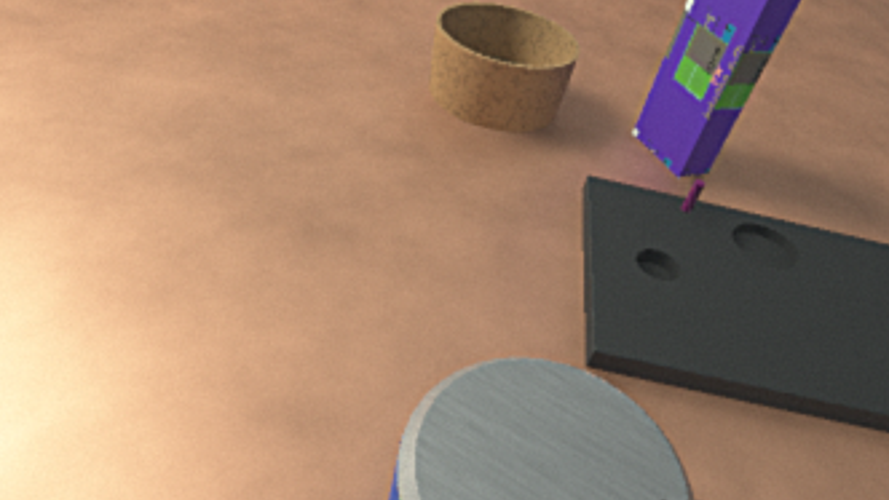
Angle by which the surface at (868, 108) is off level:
0 degrees
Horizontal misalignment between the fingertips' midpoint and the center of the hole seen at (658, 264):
189 mm
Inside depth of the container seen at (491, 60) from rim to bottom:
32 mm
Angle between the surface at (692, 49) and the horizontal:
90 degrees
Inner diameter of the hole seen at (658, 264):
21 mm
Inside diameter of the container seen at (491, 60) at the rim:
81 mm
